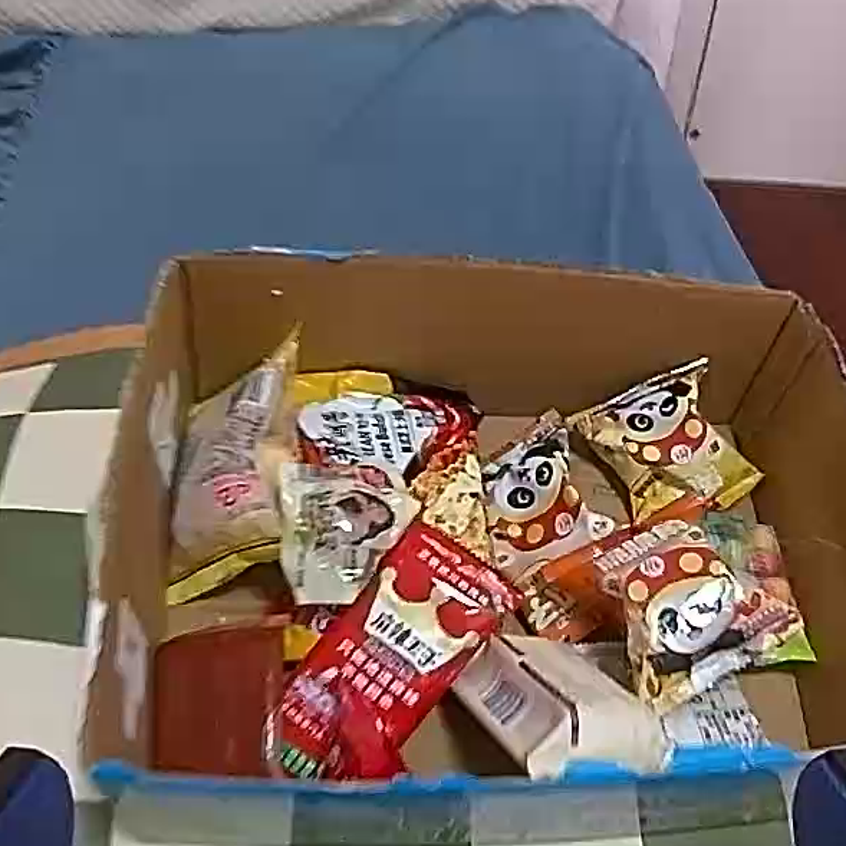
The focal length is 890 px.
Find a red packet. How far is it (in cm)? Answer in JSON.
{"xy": [408, 641], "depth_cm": 37.5}
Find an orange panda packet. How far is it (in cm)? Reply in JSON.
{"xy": [688, 598], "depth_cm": 36.9}
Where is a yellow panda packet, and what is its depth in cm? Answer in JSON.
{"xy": [659, 440], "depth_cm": 46.0}
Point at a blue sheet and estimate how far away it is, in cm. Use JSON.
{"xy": [336, 152], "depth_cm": 121.4}
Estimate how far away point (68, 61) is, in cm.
135.1
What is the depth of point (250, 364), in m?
0.456
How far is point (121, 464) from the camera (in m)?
0.339
